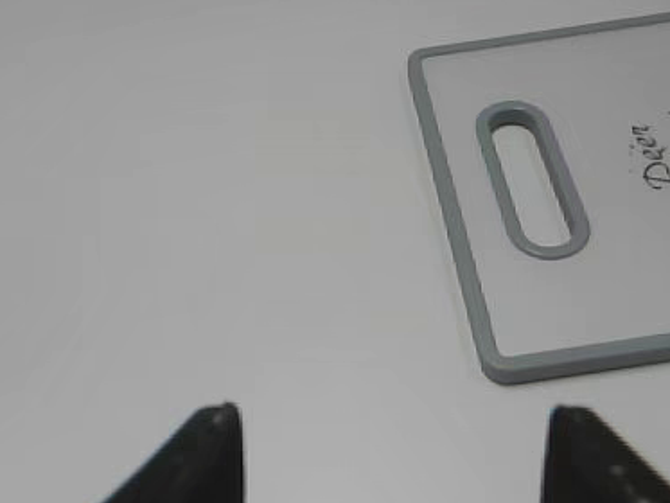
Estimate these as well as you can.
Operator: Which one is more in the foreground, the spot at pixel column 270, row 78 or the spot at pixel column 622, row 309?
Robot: the spot at pixel column 622, row 309
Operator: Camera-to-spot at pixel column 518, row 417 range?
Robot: about 37.4 cm
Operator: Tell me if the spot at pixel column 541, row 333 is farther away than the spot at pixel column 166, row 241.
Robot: nope
